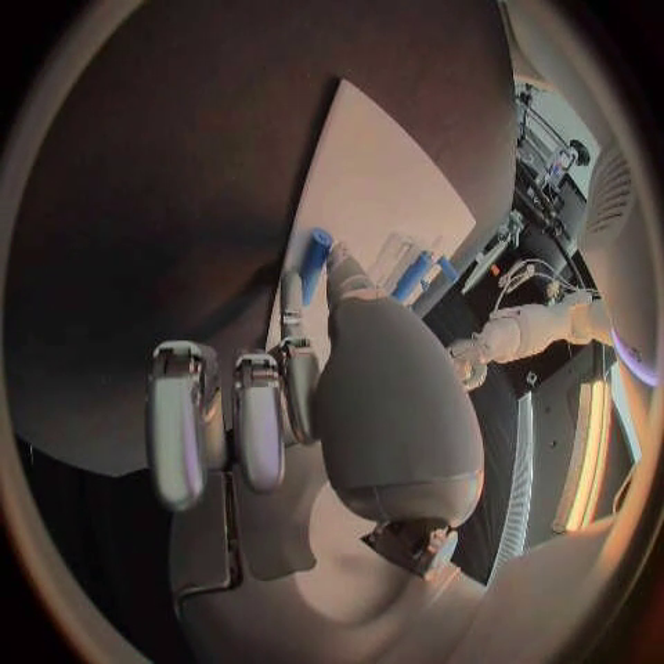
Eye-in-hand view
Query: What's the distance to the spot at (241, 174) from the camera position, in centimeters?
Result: 7 cm
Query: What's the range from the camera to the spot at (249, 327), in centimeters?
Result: 15 cm
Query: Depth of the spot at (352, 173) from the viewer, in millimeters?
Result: 98 mm
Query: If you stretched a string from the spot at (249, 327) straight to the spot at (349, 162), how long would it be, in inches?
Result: 5 in
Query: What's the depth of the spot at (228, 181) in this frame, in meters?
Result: 0.07 m
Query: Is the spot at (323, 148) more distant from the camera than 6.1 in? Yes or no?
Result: No
